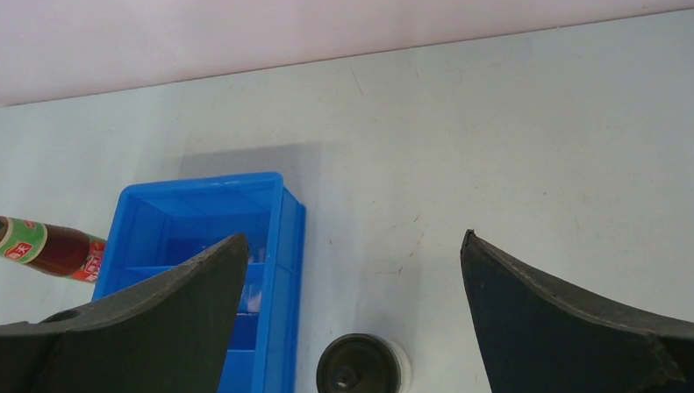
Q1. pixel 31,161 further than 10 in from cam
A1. Yes.

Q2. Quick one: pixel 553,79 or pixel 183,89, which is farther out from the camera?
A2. pixel 183,89

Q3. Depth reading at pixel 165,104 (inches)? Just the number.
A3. 23

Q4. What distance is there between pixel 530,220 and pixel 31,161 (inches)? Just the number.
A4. 29

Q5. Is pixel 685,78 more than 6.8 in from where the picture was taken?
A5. Yes.

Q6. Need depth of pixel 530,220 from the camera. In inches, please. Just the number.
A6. 16

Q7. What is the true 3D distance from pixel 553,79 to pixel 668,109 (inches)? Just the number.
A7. 5

